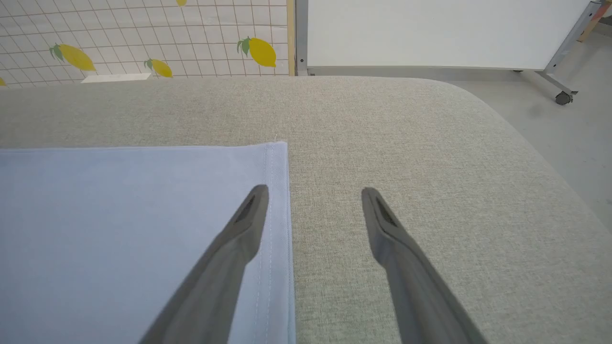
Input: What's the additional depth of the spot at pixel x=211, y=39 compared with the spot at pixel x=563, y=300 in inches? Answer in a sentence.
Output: The offset in depth of the spot at pixel x=211, y=39 relative to the spot at pixel x=563, y=300 is 22.6 in.
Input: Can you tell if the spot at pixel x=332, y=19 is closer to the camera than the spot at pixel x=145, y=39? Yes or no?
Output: No
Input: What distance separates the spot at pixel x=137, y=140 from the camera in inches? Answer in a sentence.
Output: The spot at pixel x=137, y=140 lies at roughly 8.6 in from the camera.
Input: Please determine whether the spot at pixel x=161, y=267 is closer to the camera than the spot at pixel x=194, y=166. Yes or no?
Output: Yes
